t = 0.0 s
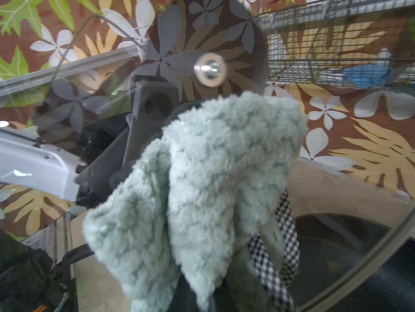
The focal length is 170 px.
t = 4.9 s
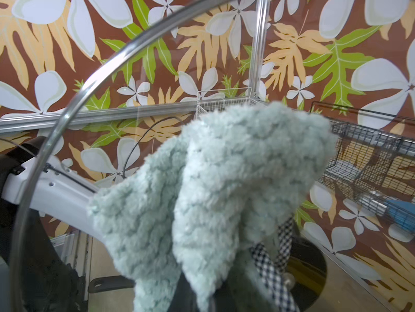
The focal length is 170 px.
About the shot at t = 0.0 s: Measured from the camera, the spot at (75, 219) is 58.8cm away.
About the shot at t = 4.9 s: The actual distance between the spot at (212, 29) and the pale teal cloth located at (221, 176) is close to 69.9cm.
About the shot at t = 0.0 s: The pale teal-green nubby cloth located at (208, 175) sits 6.2cm from the camera.
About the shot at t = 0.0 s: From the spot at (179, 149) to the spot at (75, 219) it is 72.2cm.
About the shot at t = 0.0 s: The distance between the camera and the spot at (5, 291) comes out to 28.5cm.
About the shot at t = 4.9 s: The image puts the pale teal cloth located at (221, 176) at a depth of 6.2cm.
